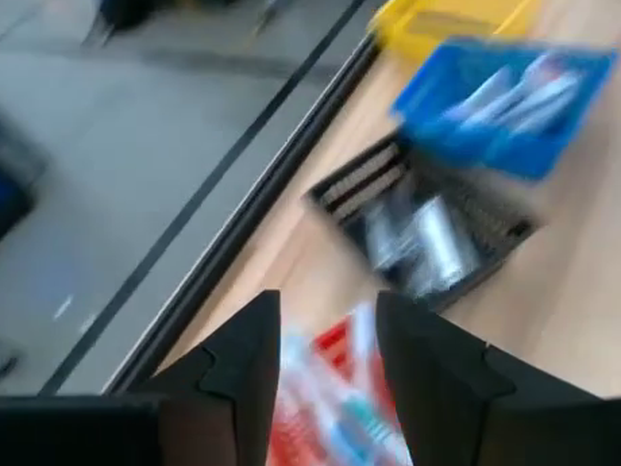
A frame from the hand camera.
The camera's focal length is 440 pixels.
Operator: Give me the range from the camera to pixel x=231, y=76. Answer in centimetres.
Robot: 234.4 cm.
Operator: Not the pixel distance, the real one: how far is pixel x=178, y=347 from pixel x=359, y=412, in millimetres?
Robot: 199 mm.
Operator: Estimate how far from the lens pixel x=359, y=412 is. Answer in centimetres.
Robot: 27.0 cm.
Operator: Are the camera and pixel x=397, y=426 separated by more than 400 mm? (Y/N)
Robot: N.
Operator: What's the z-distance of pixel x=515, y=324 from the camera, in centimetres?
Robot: 32.4 cm.
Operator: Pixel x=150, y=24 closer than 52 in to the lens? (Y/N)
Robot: N.
